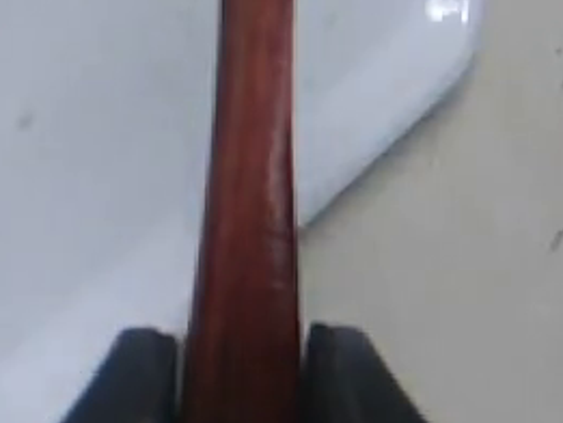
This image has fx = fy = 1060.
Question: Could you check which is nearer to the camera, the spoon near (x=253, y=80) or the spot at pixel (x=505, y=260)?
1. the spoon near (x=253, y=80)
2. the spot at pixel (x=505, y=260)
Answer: 1

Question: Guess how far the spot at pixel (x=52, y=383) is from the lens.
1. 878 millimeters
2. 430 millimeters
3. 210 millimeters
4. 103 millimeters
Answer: 3

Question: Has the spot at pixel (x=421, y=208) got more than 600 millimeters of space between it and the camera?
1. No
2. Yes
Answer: 1

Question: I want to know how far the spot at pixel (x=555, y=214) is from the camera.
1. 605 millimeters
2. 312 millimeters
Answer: 2

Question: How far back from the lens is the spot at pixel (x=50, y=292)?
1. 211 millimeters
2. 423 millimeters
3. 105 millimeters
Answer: 1

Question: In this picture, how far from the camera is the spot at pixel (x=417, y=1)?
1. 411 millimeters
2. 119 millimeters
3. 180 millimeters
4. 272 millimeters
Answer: 4

